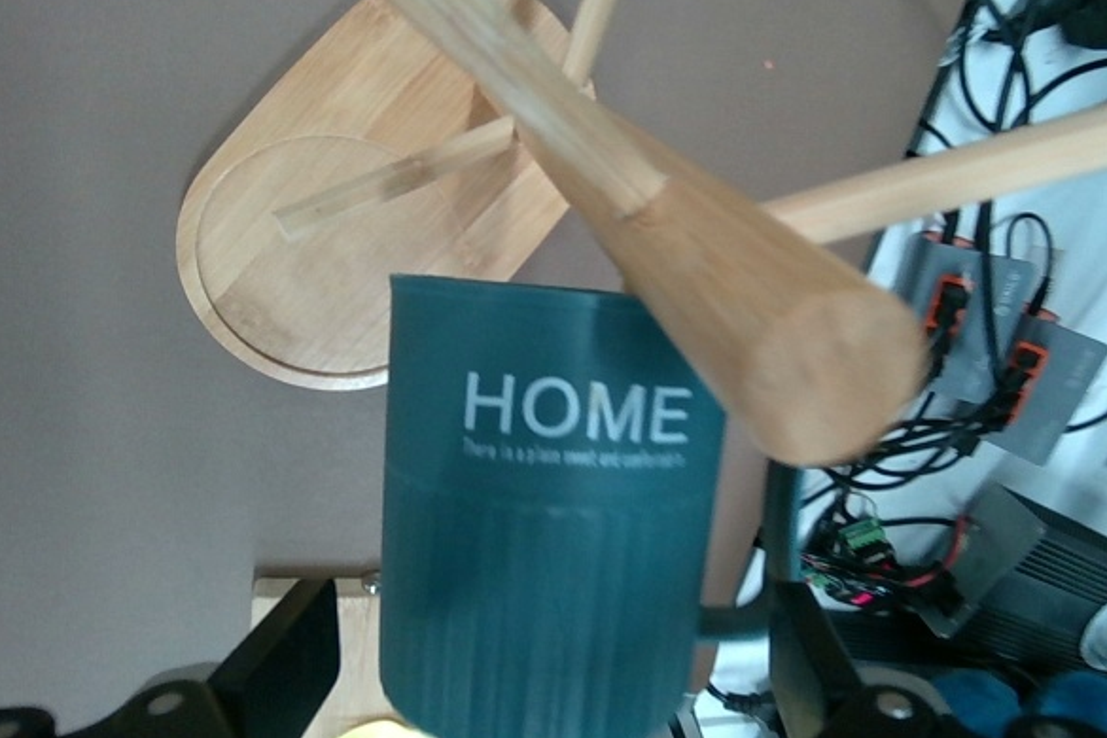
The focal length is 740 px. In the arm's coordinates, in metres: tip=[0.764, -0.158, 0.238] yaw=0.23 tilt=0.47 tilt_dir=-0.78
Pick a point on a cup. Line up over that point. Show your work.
Cup: at (553, 451)
Going straight down, the gripper lands at: (554, 624)
Gap right in the image ≈ 0.001 m
Gap up in the image ≈ 0.050 m
Image right, in the arm's axes = (cos(yaw), sin(yaw)) = (cos(0.23), sin(0.23)) = (0.974, 0.228)
Image up, in the arm's axes = (-sin(yaw), cos(yaw)) = (-0.228, 0.974)
Move = gap right · image right + gap up · image up = 0.001 · (0.974, 0.228) + 0.050 · (-0.228, 0.974) = (-0.010, 0.049) m
New position = tip + move = (0.764, -0.158) + (-0.010, 0.049) = (0.754, -0.109) m
Length of the move = √((-0.010)² + 0.049²) = 0.050 m
Lined up before moving (within 0.02 m)? 0.050 ≥ 0.02, so no
